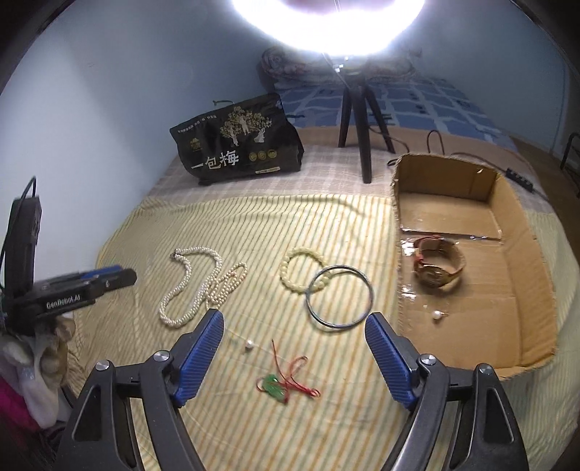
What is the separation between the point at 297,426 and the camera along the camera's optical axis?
0.519 feet

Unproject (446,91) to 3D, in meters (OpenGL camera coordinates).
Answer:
(0.721, 0.753, -0.645)

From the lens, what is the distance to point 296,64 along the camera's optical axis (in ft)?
2.511

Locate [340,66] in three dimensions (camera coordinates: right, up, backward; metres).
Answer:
(0.072, 0.274, -0.239)

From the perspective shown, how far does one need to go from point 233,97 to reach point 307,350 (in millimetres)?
962

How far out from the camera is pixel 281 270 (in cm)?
26.0

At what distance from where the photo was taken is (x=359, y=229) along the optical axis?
0.884 ft

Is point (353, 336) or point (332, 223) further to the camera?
point (332, 223)

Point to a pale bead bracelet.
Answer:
(302, 270)

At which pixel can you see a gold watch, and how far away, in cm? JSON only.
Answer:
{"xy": [439, 270], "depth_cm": 18.2}

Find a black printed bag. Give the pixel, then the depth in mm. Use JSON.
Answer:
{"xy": [239, 144], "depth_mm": 360}

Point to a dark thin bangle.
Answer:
(339, 296)

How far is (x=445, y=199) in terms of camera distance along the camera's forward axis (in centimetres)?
25.8

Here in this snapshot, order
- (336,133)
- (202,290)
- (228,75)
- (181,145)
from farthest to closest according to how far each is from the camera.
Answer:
(228,75), (336,133), (181,145), (202,290)

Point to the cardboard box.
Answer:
[536, 290]

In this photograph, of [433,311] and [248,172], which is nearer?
[433,311]

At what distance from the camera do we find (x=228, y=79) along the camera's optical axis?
690mm

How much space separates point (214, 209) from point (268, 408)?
319 mm

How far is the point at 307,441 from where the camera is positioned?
0.147 metres

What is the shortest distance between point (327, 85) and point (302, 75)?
0.439 feet

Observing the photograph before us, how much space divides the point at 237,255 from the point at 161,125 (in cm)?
52.6

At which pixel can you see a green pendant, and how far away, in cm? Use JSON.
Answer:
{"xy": [285, 380], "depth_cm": 18.8}

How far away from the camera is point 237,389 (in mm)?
191
